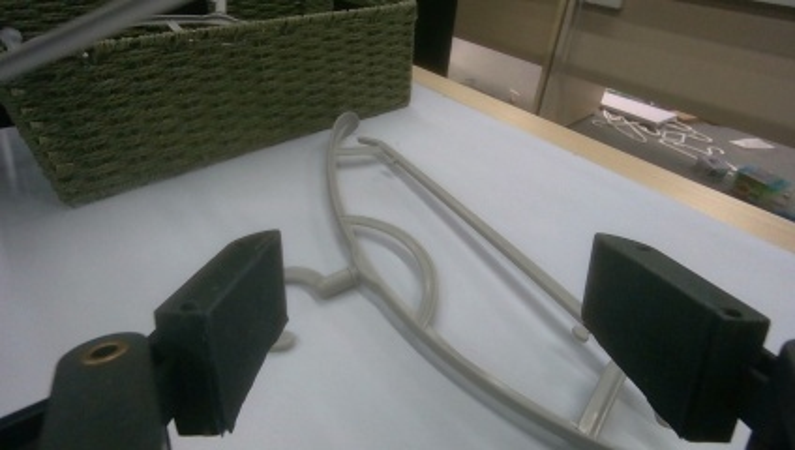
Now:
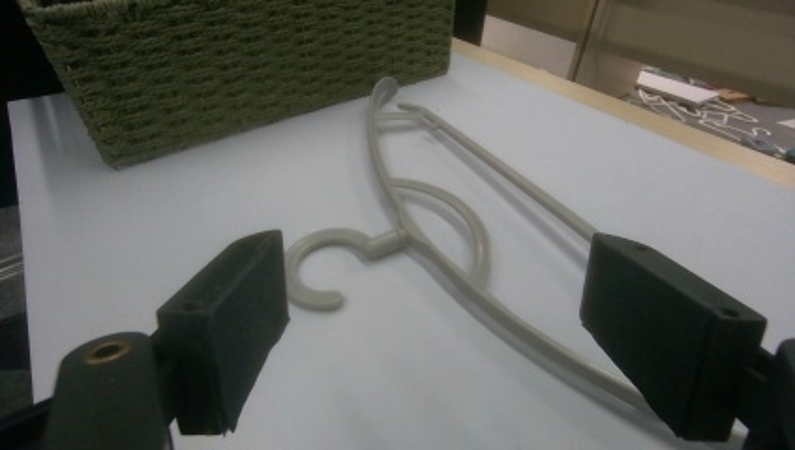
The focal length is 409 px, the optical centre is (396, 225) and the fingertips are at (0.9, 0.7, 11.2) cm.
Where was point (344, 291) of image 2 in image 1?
[296, 331]
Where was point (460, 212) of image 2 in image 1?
[411, 250]
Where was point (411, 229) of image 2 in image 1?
[363, 267]
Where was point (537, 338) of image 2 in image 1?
[478, 376]
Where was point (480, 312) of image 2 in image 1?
[427, 350]
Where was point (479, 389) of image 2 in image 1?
[421, 426]
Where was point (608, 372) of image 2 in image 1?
[540, 407]
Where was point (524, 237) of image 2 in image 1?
[472, 273]
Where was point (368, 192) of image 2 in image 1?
[324, 228]
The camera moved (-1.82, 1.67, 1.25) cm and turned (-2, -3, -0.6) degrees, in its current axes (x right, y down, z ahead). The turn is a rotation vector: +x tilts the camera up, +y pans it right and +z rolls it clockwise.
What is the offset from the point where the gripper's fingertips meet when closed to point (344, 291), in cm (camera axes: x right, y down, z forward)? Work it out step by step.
Same point in image 1: (296, 331)
Lens distortion: small
Without the rotation = (296, 331) rotated by (2, 3, 0.6) degrees = (318, 314)
Parallax in x = 318 - 344 = -26 px
Pixels from centre = 318 - 396 = -78 px
Depth = (focal length · move right - pixels from centre · move ahead) / parallax = (409 · (-1.82) - (-78) · 1.25) / (-26) = (-744.38 - (-97.5)) / (-26) = -646.88 / (-26) = 24.9 cm
Right of the camera = (x - centre x) · depth / focal length = (344 - 396) · 24.9 / 409 = -3.2 cm
Down from the camera = (y - centre y) · depth / focal length = (291 - 225) · 24.9 / 409 = 4.0 cm
Offset = (right, down, depth) - fingertips = (-3.2, 4.0, 24.9) - (0.9, 0.7, 11.2) = (-4.1, 3.3, 13.7) cm
Would closing now pinch that exact spot? no
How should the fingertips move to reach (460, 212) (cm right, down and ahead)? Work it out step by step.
Same point in image 1: (411, 250)
Lens distortion: small
Without the rotation = (411, 250) rotated by (2, 3, 0.6) degrees = (432, 236)
Parallax in x = 432 - 460 = -28 px
Pixels from centre = 432 - 396 = 36 px
Depth = (focal length · move right - pixels from centre · move ahead) / parallax = (409 · (-1.82) - 36 · 1.25) / (-28) = (-744.38 - 45) / (-28) = -789.38 / (-28) = 28.2 cm
Right of the camera = (x - centre x) · depth / focal length = (460 - 396) · 28.2 / 409 = 4.4 cm
Down from the camera = (y - centre y) · depth / focal length = (212 - 225) · 28.2 / 409 = -0.9 cm
Offset = (right, down, depth) - fingertips = (4.4, -0.9, 28.2) - (0.9, 0.7, 11.2) = (3.5, -1.6, 17.0) cm
Would closing now pinch that exact spot? no
